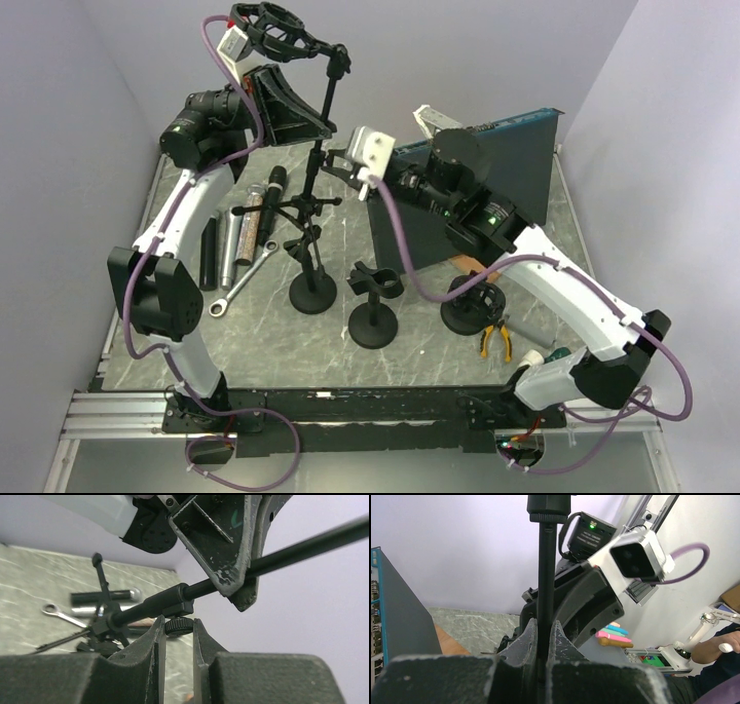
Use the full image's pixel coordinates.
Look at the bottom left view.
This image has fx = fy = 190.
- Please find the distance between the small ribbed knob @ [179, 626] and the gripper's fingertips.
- About 3 centimetres straight-line.
